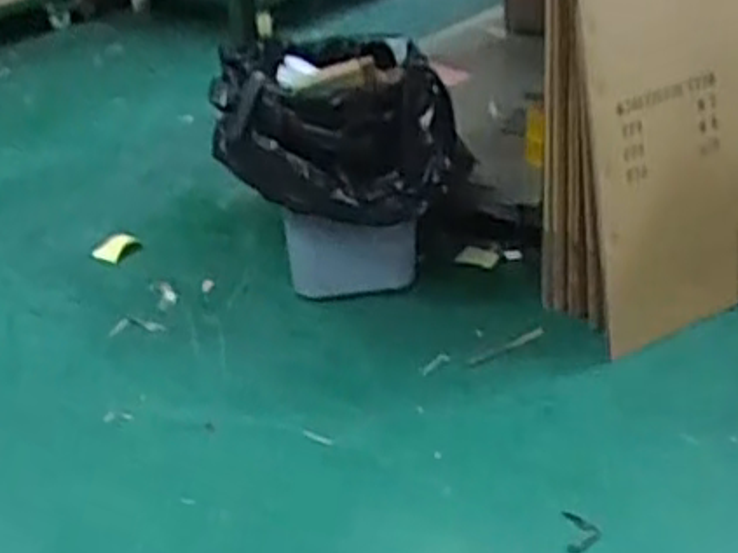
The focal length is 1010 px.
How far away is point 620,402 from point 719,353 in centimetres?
16.6

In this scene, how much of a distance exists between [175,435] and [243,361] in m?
0.170

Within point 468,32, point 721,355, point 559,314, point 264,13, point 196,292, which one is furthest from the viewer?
point 264,13

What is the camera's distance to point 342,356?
1557 mm

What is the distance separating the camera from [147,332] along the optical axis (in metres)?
1.644

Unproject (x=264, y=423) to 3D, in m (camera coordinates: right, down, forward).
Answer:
(-0.150, 0.210, 1.443)

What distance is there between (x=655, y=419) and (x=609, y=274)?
0.253 meters

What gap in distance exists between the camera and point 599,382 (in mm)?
1402

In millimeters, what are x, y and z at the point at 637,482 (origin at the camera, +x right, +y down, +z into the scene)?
(331, 254, 1255)

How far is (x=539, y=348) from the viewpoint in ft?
4.964

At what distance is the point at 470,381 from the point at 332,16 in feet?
4.856

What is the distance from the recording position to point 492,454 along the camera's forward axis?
1.324 meters

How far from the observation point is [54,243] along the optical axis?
187.0 centimetres

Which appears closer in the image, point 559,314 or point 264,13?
point 559,314

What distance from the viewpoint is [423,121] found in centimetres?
155.3

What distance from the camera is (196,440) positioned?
4.693ft

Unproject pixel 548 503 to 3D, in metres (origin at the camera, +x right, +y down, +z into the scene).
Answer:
(0.219, 0.277, 1.241)

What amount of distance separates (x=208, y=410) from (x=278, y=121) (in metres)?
0.448

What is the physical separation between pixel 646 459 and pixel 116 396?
0.759 m

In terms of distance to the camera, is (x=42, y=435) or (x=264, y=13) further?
(x=264, y=13)

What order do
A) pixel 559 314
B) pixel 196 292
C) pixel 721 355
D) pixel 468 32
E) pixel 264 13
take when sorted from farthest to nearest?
pixel 264 13
pixel 468 32
pixel 196 292
pixel 559 314
pixel 721 355

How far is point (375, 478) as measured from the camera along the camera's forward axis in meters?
1.330
